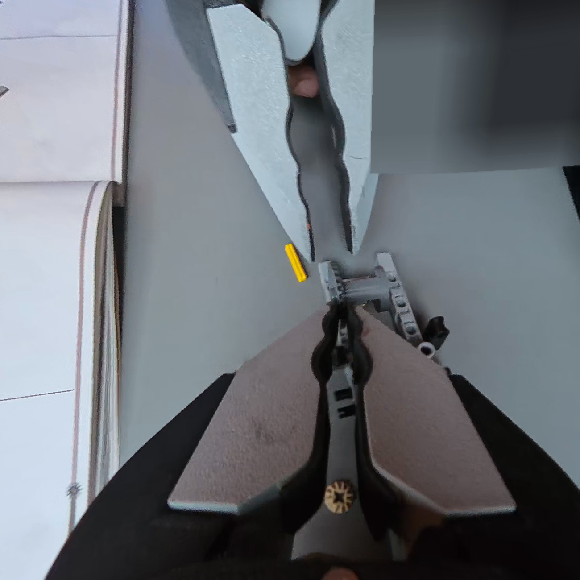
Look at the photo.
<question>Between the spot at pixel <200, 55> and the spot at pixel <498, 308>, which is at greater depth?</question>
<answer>spot at pixel <498, 308></answer>
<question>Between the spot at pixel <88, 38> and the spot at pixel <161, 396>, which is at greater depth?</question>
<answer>spot at pixel <88, 38></answer>
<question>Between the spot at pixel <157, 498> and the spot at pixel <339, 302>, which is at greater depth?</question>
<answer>spot at pixel <339, 302></answer>
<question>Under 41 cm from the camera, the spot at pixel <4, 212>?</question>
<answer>yes</answer>
